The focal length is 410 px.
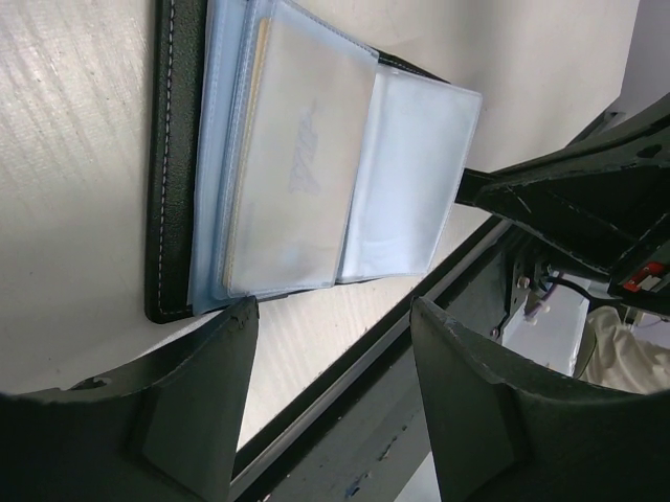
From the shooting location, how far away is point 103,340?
4.63 inches

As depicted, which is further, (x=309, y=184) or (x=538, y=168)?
(x=538, y=168)

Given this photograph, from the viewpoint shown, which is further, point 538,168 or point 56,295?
point 538,168

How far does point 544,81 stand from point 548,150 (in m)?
0.07

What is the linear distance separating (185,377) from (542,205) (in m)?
0.20

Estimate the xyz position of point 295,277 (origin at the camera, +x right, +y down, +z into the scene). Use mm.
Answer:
(-16, 8, 161)

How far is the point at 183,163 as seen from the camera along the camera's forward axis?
0.397ft

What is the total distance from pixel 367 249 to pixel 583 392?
132 millimetres

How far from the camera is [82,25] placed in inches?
3.71

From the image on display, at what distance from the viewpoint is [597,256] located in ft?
0.71

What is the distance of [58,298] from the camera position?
106mm

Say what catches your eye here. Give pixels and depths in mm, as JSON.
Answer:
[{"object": "pale credit card", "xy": [298, 173], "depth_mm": 145}]

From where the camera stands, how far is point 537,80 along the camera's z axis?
0.31 meters

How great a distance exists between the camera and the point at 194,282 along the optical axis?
0.433ft

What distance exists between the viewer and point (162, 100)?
11.2 centimetres

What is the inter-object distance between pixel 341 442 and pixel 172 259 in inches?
6.23

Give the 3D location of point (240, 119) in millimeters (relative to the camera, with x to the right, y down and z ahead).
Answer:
(-30, -42, 125)
